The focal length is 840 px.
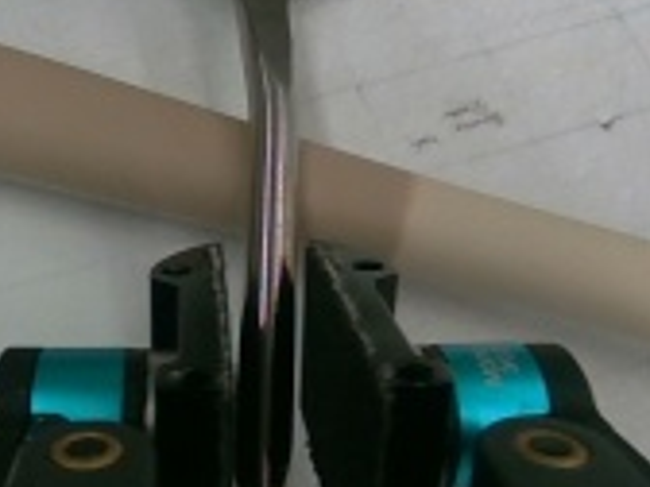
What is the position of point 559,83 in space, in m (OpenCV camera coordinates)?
(0.038, -0.027, 0.150)

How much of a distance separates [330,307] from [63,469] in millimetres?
35

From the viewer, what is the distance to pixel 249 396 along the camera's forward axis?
0.097 metres

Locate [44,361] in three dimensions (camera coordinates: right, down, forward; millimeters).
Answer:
(-28, 12, 79)

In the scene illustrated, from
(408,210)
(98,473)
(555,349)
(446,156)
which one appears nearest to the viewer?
(98,473)

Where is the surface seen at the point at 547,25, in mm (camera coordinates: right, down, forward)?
(37, -38, 156)

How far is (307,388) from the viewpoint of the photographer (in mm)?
97

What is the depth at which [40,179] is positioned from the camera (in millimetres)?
128

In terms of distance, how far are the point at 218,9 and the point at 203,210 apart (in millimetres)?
51

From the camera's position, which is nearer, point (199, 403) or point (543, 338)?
point (199, 403)

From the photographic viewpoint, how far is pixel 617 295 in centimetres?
11.4

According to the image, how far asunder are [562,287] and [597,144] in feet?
0.127

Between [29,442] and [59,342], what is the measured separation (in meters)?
0.061

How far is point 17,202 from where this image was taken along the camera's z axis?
0.136 metres

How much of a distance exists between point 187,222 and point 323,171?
0.027 m

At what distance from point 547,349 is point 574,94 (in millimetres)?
76

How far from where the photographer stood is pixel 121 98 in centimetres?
12.5

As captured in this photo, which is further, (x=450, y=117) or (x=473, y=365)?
(x=450, y=117)

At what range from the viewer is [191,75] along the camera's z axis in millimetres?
149

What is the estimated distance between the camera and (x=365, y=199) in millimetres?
116

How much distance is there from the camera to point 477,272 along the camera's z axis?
0.117m

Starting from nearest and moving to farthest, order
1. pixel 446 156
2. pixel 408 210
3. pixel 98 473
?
pixel 98 473 < pixel 408 210 < pixel 446 156

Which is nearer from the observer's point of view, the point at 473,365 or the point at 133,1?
the point at 473,365
